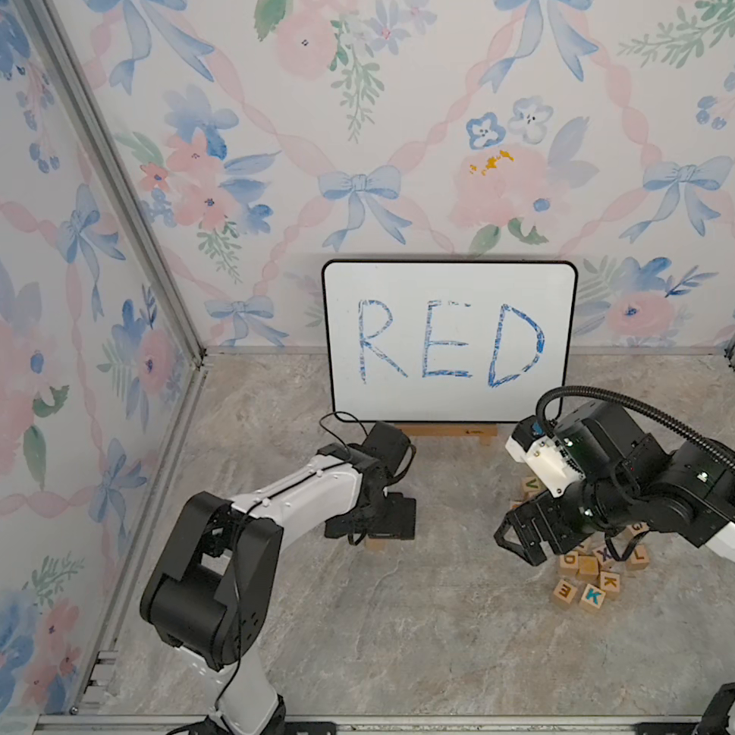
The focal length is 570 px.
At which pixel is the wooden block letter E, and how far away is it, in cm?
(565, 592), 87.5 cm
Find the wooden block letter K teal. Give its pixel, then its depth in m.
(591, 598), 0.869 m
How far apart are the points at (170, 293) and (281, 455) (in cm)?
39.8
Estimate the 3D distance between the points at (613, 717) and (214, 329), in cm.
104.5
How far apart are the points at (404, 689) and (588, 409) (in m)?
0.514
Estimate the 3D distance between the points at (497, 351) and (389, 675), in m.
0.544
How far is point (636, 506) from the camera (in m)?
0.511
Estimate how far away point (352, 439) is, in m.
1.089
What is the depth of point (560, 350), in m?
0.982
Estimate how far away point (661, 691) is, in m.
0.811
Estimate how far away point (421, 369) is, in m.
1.000
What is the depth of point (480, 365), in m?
0.997
